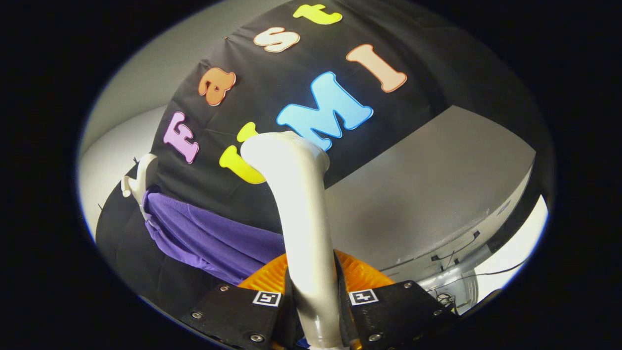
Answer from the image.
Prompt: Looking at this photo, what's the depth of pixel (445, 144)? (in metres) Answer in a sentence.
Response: The camera sees pixel (445, 144) at a depth of 0.275 metres.

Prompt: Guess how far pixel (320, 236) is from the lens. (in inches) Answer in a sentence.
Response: Relative to the camera, pixel (320, 236) sits at a depth of 4.1 inches.

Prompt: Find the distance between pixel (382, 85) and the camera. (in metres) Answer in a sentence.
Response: In camera coordinates, pixel (382, 85) has a depth of 0.562 metres.

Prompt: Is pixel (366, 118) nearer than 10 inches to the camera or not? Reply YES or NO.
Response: NO

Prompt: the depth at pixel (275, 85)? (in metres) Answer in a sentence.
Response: The estimated depth of pixel (275, 85) from the camera is 0.610 metres.

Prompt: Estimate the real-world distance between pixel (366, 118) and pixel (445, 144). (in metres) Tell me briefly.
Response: Straight-line distance, pixel (366, 118) to pixel (445, 144): 0.427 metres.

